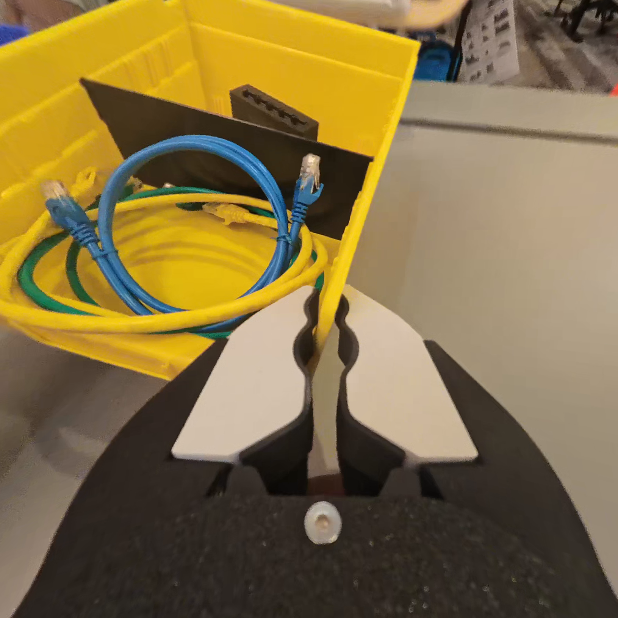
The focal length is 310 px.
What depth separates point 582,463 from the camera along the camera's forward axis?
0.168 metres

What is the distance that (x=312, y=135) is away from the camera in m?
0.246

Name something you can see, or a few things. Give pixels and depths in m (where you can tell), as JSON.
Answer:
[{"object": "yellow bin", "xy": [289, 54], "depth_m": 0.274}, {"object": "black divider", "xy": [182, 129]}, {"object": "black switch", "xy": [274, 111], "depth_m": 0.253}]

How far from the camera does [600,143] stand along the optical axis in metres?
0.385

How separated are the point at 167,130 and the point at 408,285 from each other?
0.209 m

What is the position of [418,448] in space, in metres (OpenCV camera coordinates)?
(0.023, 0.029, 0.063)

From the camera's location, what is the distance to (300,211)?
0.583 ft

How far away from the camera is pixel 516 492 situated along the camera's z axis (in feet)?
0.180

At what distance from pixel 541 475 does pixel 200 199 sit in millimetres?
232

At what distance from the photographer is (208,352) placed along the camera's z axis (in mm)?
91

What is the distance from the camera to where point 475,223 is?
11.75 inches

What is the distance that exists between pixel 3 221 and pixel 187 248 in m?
0.095

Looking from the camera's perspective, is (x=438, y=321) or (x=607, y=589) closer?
(x=607, y=589)

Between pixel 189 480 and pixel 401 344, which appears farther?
pixel 401 344

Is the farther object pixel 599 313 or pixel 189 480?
pixel 599 313

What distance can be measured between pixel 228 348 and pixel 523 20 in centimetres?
517.8

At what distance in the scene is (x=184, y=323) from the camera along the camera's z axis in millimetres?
125

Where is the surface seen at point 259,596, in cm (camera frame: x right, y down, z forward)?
(-0.7, 3.9, 4.2)
